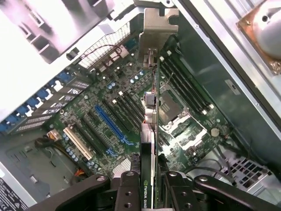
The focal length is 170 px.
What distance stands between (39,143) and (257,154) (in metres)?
0.451

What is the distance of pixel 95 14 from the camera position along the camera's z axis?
0.389 metres

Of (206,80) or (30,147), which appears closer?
(30,147)

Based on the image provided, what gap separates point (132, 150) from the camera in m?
0.386

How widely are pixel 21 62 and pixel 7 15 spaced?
106 millimetres

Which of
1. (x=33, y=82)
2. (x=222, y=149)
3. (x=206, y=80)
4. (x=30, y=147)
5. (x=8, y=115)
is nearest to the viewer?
(x=33, y=82)

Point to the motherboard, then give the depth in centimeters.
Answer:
(101, 106), 38.1 centimeters

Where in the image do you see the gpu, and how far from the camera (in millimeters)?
[150, 127], 150 millimeters

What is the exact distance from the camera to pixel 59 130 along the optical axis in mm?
381

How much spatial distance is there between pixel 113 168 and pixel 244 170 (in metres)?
0.282

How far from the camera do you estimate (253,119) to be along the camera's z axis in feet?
0.902

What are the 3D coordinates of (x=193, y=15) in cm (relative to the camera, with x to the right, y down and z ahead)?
(7.2, -12.5, 23.2)

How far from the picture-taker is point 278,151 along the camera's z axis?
0.279m

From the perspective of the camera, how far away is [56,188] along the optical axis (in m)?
0.291

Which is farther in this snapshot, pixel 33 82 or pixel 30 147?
pixel 30 147

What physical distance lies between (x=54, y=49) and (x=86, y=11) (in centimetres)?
11.3

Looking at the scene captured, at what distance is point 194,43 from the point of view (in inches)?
10.71

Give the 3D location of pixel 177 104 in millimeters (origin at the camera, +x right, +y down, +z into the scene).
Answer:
(83, -7, 383)

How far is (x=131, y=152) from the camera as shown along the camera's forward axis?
38.5 cm
